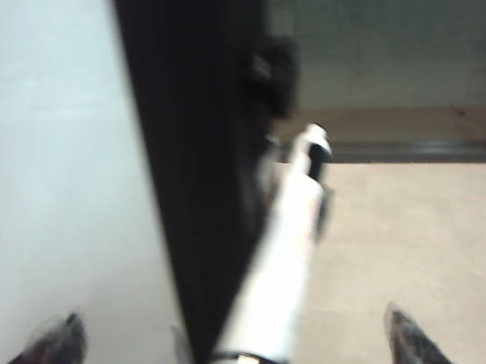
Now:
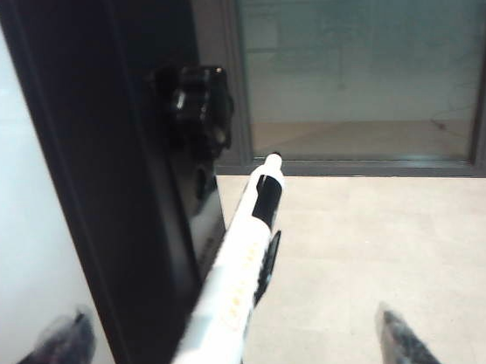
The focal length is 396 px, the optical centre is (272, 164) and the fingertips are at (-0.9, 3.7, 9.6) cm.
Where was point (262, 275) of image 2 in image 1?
[318, 223]
